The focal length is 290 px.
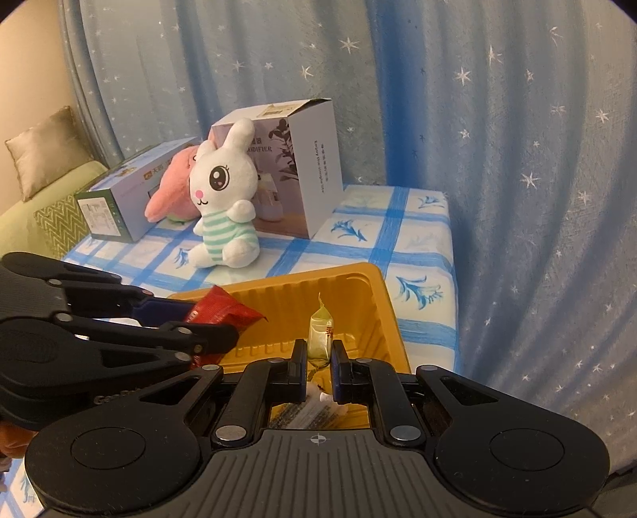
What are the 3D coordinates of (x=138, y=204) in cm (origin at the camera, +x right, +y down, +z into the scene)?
(-35.7, -14.2, 50.9)

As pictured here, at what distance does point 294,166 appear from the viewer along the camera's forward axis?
0.36 metres

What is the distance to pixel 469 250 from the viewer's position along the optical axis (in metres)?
0.52

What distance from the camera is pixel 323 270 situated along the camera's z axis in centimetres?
27.3

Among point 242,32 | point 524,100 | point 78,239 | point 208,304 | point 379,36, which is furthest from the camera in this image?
point 78,239

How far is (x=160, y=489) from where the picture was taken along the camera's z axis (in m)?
0.04

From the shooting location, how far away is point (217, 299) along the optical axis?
188mm

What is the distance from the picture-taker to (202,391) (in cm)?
7.3

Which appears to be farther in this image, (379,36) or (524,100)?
(379,36)

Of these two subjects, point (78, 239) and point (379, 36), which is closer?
point (379, 36)

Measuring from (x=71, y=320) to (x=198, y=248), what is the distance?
314mm

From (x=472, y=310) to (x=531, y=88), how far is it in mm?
482

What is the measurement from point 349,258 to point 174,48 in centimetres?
77.0

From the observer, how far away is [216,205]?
349 millimetres

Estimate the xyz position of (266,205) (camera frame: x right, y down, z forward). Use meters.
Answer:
(-0.073, -0.103, 0.422)

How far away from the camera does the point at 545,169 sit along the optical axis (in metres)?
0.35

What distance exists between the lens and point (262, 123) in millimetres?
336

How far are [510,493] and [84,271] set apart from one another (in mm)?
209

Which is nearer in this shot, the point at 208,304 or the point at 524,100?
the point at 208,304

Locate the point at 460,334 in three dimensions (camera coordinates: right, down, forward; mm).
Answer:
(359, 148, 678)

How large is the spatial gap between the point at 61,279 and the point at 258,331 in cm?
19.7

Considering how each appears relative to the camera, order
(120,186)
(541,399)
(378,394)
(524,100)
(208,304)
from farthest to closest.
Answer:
(541,399) → (120,186) → (524,100) → (208,304) → (378,394)

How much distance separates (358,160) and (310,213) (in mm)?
194
